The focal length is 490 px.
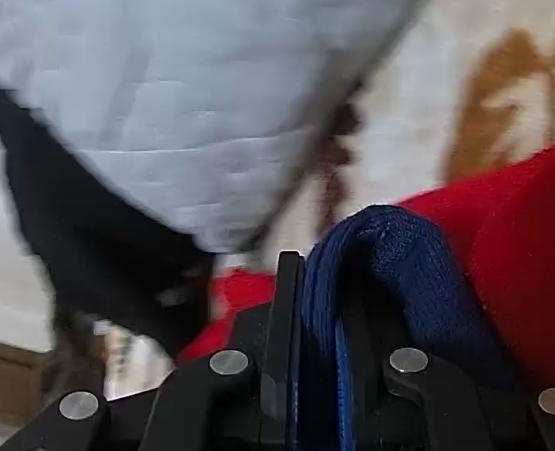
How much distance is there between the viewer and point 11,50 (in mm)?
273

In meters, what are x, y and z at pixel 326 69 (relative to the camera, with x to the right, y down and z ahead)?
(0.021, -0.069, 0.207)

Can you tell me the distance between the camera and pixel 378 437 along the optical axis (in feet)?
0.232

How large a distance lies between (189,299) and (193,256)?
0.035m

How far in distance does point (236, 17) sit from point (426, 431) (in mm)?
181

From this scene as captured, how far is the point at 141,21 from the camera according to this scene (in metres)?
0.214

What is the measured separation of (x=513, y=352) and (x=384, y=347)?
1.04 inches

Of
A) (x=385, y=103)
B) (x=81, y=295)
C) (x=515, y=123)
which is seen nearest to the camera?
(x=515, y=123)

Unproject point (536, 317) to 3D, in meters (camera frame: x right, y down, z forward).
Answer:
(0.050, 0.020, 0.085)

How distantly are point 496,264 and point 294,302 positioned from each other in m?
0.042

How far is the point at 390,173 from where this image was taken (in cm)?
19.6

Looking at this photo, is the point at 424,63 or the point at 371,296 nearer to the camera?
the point at 371,296

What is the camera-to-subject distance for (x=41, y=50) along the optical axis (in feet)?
0.848

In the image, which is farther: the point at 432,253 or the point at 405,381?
the point at 432,253

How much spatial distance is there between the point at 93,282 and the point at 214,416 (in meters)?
0.302

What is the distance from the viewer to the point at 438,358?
3.18 inches

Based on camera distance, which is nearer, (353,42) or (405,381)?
(405,381)

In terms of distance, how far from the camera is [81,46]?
0.788 ft

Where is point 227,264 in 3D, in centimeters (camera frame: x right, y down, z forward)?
(-3.8, 3.0, 37.5)

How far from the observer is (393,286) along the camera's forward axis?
104 mm

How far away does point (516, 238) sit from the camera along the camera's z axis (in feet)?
0.299

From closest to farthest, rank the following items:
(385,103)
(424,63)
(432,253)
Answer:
1. (432,253)
2. (424,63)
3. (385,103)

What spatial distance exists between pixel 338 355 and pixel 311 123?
0.161 meters
